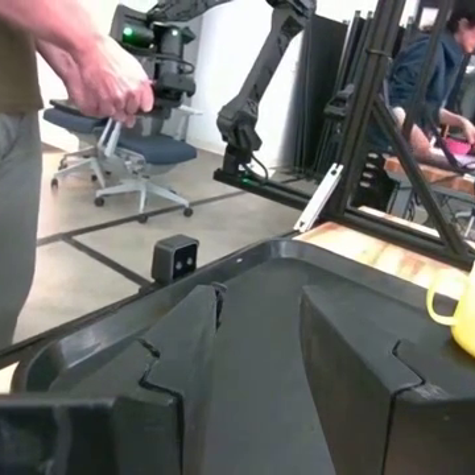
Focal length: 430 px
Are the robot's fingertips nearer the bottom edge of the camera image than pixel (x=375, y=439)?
No.
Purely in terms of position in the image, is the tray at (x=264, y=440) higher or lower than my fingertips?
In the image, the tray at (x=264, y=440) appears lower than the fingertips.
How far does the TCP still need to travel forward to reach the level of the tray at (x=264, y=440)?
That'd be 5.3 in.
